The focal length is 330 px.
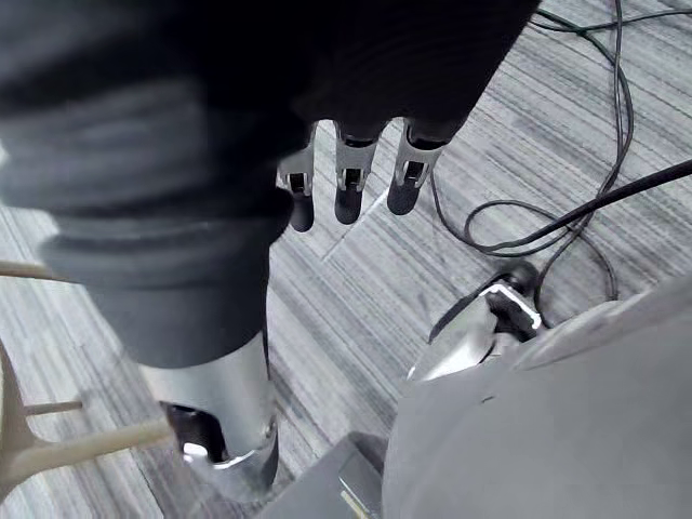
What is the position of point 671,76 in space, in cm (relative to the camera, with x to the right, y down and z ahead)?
(48.3, -28.0, 45.4)

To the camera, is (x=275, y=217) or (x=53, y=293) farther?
(x=53, y=293)

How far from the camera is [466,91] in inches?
3.09

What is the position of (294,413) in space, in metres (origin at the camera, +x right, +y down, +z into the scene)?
(-0.077, 0.265, 0.608)

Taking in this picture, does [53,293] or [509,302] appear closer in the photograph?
[509,302]

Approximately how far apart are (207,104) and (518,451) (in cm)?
14.9

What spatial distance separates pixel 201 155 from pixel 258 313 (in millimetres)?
33

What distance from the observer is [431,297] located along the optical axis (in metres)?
0.540

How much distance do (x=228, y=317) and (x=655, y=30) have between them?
73.2 cm

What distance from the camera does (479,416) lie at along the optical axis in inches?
6.27

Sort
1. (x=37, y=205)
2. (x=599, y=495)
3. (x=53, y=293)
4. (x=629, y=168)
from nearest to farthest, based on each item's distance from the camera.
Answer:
(x=37, y=205) → (x=599, y=495) → (x=629, y=168) → (x=53, y=293)

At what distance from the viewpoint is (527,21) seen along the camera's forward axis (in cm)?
6.2

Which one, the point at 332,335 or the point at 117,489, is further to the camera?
the point at 117,489

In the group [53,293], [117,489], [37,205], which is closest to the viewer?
[37,205]

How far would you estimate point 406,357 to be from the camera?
54.4 cm

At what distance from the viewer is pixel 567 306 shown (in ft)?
1.547

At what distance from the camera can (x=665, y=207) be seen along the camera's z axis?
1.450 ft

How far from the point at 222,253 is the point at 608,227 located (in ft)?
1.911

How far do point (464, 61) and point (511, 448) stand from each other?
0.134m

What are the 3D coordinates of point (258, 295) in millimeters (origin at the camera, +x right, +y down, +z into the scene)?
(-16, 5, 66)

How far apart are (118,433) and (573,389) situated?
0.514m

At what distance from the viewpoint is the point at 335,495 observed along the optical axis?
16.93 inches

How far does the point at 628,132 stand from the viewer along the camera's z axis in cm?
47.3
